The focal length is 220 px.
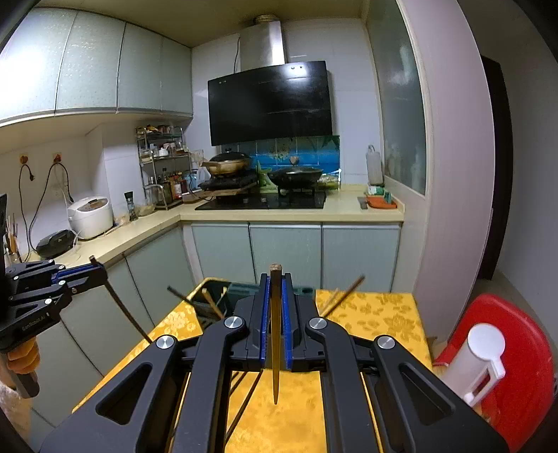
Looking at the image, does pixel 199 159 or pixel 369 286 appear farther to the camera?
pixel 199 159

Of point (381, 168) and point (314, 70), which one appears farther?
point (381, 168)

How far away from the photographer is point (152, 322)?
0.933 metres

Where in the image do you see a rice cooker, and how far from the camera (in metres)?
[90,216], 0.820 metres

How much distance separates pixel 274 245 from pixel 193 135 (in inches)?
46.56

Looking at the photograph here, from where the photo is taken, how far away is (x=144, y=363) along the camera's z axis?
0.046 metres

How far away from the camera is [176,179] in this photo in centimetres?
145.4

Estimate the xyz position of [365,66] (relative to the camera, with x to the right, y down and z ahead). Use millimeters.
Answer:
(600, -1103, 1112)

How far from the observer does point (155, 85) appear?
106.2 cm

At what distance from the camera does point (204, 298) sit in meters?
0.375

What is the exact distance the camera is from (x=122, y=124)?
3.397 feet

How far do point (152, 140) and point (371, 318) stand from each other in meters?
1.568

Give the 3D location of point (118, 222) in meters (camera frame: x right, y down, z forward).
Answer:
(-0.961, -0.023, 1.057)

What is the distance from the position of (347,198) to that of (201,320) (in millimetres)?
1070

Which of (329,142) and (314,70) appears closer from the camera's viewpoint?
(314,70)

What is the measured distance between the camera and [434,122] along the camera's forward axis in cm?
50.6

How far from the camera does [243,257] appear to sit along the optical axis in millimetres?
1164

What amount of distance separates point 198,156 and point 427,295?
1.764 meters
